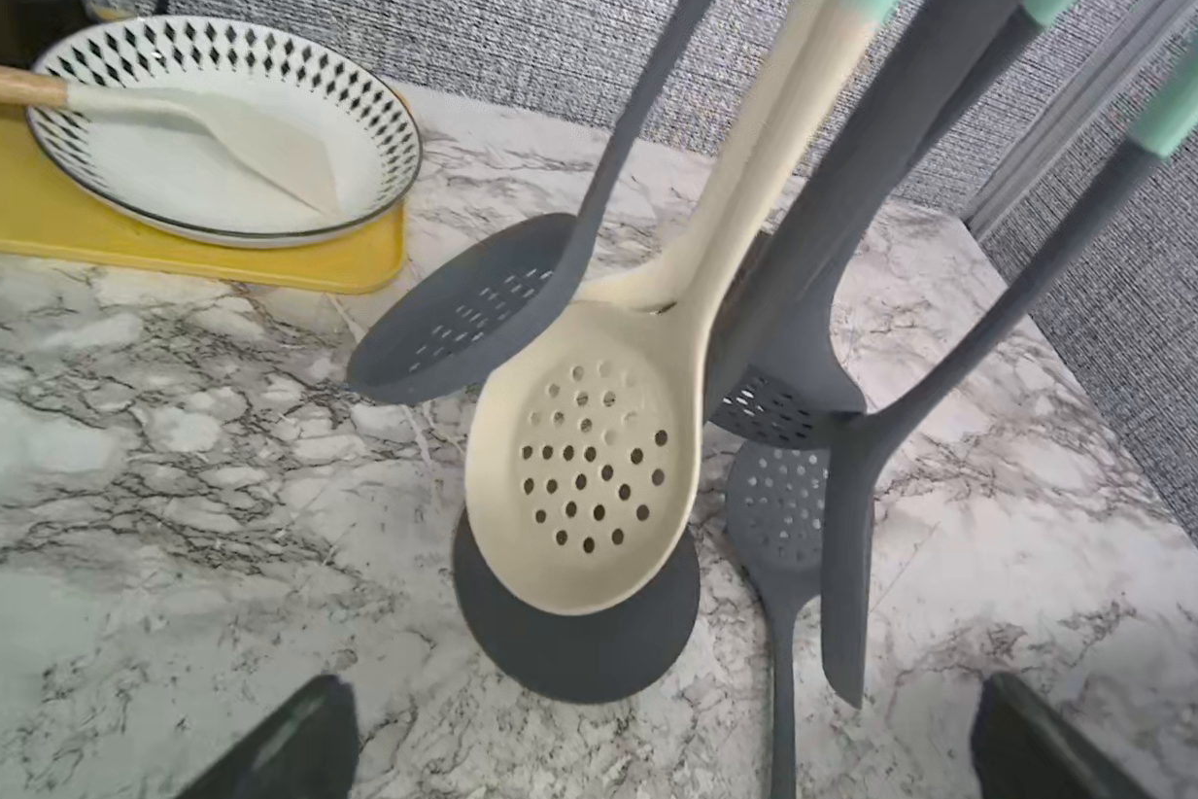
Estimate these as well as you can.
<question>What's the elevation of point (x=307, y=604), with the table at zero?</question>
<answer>0.0 cm</answer>
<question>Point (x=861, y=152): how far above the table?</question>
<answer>25.7 cm</answer>
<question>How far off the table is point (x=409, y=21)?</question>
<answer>2.7 cm</answer>
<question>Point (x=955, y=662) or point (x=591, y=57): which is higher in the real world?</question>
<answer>point (x=591, y=57)</answer>
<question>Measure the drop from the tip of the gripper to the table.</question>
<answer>22.9 cm</answer>
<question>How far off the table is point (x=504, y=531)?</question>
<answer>10.0 cm</answer>
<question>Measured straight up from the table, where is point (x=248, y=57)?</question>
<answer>1.8 cm</answer>
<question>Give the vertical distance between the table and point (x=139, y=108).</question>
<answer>3.0 cm</answer>
